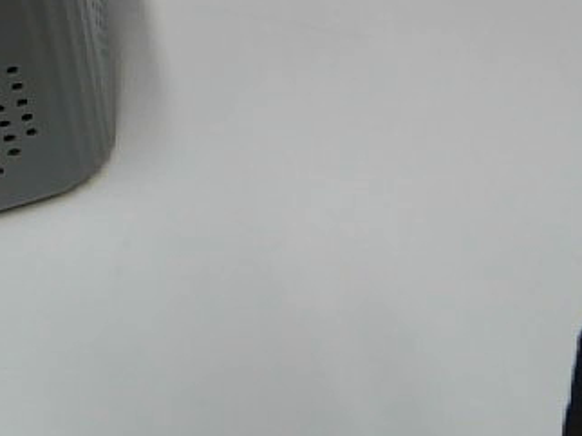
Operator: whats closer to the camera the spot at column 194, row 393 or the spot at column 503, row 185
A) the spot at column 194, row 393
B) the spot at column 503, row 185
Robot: A
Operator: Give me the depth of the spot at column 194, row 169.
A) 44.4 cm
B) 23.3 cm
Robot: A
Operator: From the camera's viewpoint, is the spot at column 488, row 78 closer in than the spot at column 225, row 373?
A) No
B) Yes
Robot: A
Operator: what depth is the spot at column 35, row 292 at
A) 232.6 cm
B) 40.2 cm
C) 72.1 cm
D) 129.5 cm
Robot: B
